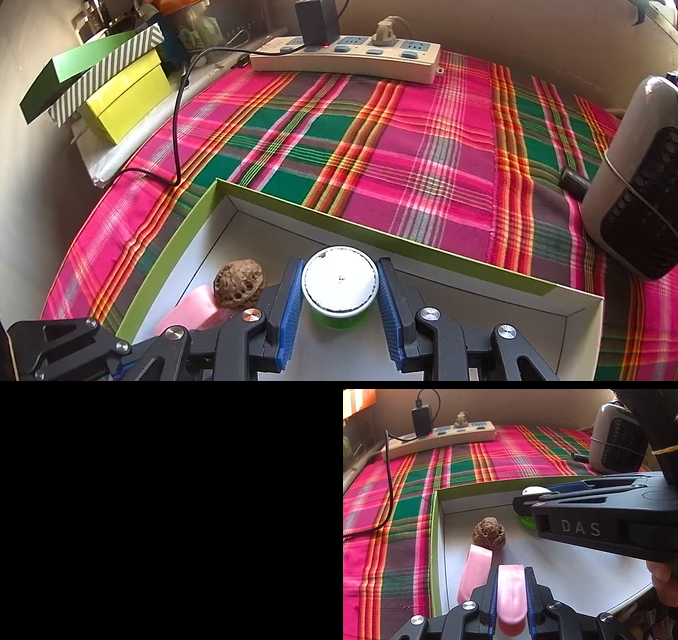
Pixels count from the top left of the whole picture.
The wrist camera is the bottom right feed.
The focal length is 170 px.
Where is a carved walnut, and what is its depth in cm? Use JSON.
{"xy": [488, 532], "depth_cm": 13.5}
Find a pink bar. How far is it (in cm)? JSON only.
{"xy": [474, 574], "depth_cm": 11.1}
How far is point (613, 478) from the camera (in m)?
0.118
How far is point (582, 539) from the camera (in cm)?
6.5
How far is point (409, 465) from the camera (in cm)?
25.3
